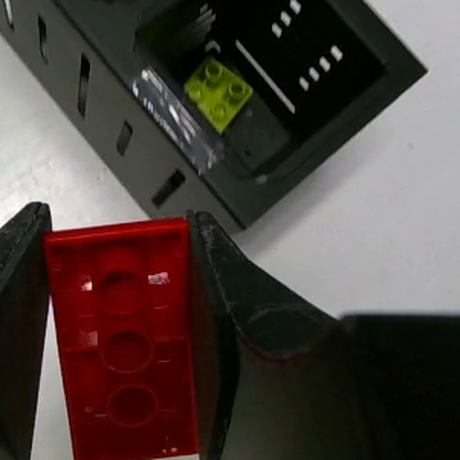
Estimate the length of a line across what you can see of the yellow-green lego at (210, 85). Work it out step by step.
Real size ≈ 3.3 cm
Opposite edges: (195, 70), (237, 112)
Size in the image = √((237 - 195)² + (112 - 70)²) = 59 px
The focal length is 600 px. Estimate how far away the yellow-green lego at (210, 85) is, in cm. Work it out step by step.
Distance = focal length · real size / size in the image = 600 · 3.3 / 59 = 33.6 cm
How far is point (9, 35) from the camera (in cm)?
34.1
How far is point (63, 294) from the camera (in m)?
0.13
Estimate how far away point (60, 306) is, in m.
0.14
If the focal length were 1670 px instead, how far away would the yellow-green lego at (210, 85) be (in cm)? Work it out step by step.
Distance = focal length · real size / size in the image = 1670 · 3.3 / 59 = 93.4 cm
